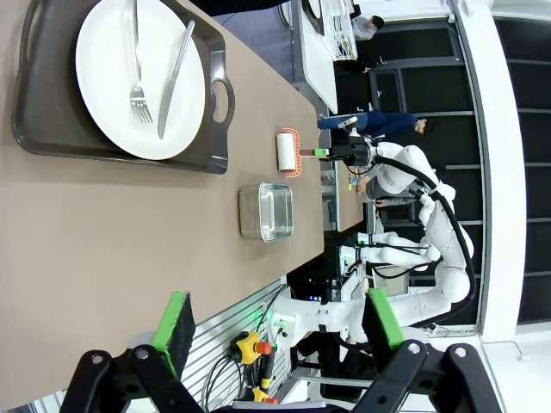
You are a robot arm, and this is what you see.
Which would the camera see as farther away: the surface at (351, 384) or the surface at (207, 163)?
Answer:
My answer is the surface at (351, 384).
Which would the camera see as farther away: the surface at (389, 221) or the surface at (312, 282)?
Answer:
My answer is the surface at (389, 221).
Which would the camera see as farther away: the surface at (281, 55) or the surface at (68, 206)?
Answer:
My answer is the surface at (281, 55).
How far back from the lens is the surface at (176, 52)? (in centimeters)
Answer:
Somewhere near 43.9 cm.
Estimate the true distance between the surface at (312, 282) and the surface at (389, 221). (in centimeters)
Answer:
Somewhere around 302.3 cm.
